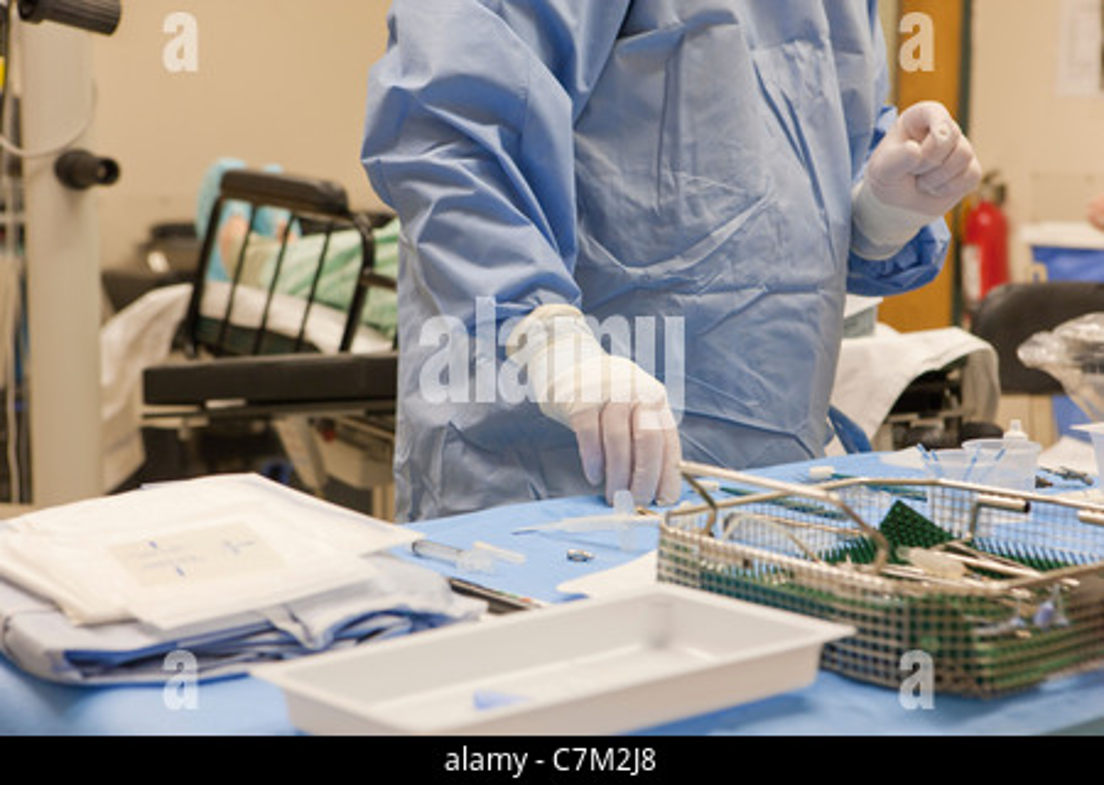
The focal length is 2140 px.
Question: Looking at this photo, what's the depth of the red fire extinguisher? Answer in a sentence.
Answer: Relative to the camera, the red fire extinguisher sits at a depth of 4.85m.

